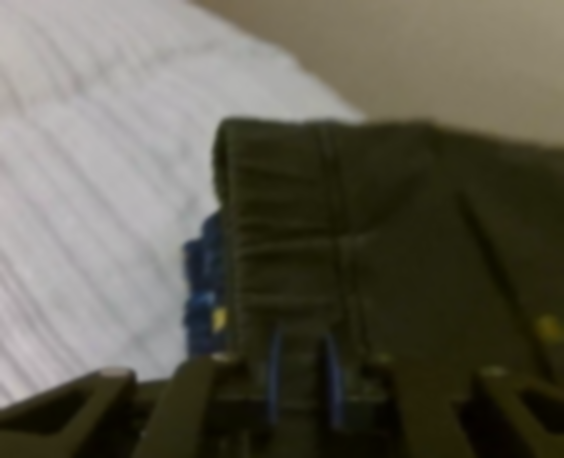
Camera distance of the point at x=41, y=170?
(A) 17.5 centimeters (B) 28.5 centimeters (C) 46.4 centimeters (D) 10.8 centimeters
(B)
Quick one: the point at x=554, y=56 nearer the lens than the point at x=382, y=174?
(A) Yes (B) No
(B)
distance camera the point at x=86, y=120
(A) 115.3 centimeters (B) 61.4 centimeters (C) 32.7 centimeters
(C)
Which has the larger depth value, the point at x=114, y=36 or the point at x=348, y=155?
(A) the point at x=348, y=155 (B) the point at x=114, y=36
(B)
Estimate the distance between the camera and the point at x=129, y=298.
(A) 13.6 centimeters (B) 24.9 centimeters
(B)
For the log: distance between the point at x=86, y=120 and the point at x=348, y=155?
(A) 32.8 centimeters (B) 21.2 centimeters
(B)
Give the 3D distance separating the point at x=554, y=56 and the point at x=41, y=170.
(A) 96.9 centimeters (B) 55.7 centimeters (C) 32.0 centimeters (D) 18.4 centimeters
(A)
